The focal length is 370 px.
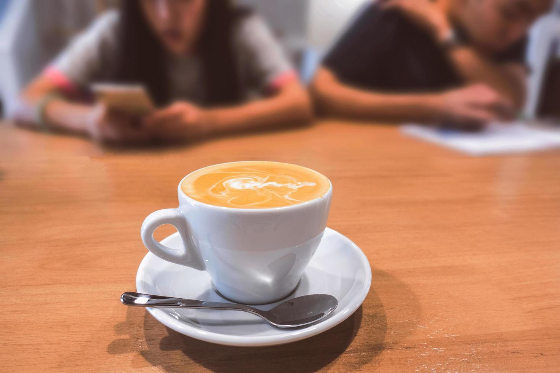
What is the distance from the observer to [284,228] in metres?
0.30

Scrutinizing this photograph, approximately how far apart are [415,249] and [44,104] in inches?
48.8

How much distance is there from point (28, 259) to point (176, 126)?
77cm

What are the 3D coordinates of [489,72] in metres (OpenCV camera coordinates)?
(1.28, -0.70, 2.26)

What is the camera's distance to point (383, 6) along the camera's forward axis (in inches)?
81.1

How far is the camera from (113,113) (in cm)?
114

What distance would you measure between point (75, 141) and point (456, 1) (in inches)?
89.3

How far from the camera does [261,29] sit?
1.80 m

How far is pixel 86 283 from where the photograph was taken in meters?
0.37

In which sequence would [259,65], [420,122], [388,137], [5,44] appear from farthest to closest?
[5,44], [259,65], [420,122], [388,137]

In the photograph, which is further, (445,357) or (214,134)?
(214,134)

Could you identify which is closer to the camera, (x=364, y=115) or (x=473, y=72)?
(x=364, y=115)

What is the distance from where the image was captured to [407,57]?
2107 millimetres

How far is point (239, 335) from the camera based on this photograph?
0.92 ft

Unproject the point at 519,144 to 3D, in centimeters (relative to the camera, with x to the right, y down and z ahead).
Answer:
(67, -12, 104)

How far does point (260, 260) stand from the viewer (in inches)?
12.5

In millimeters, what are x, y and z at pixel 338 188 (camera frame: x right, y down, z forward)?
(102, 3, 652)

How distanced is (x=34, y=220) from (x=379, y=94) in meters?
1.31

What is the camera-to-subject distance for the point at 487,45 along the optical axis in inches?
88.4

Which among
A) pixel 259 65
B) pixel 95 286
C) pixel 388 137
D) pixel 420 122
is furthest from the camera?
pixel 259 65

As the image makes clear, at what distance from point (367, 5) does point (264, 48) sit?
0.82 meters

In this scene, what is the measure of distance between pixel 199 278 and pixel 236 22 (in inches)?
65.5

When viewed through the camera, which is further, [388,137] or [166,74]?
[166,74]
